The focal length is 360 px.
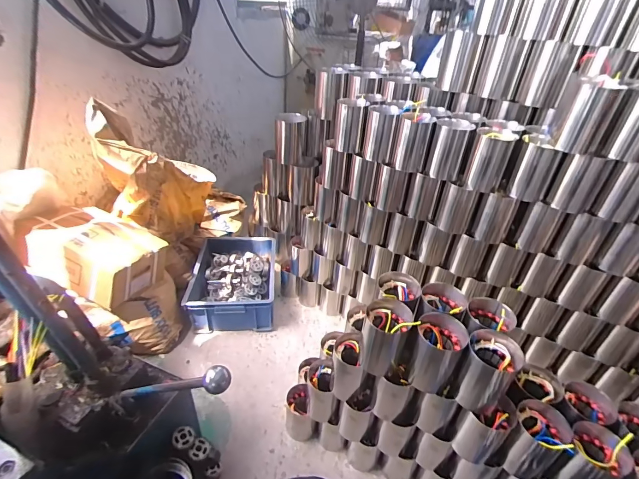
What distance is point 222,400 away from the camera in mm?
1057

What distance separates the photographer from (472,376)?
0.66m

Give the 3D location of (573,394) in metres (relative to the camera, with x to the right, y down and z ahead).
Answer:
(0.531, 0.323, 0.746)

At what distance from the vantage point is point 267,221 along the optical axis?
1.53m

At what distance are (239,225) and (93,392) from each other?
0.97 meters

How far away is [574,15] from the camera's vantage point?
0.88 metres

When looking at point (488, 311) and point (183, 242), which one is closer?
point (488, 311)

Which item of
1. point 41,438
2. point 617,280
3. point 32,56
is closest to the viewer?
point 41,438

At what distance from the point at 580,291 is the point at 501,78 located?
624 millimetres

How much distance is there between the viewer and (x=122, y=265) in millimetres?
974

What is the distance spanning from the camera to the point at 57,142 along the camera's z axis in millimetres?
1085

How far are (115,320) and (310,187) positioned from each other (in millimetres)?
787

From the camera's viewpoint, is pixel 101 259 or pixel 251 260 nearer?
pixel 101 259

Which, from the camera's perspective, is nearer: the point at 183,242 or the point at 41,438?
the point at 41,438

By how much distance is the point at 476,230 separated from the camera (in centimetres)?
93.0

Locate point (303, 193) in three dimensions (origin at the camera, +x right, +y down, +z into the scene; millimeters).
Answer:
(-62, -179, 1394)

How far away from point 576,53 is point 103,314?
4.675 feet

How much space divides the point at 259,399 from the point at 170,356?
31.7 centimetres

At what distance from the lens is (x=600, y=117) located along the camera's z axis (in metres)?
0.71

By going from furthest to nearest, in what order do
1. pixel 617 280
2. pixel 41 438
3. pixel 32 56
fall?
1. pixel 32 56
2. pixel 617 280
3. pixel 41 438

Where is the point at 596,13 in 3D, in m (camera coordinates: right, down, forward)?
(0.663, -0.543, 0.856)

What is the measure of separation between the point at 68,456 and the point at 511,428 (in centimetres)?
78.2

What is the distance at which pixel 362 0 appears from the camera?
1.50 metres
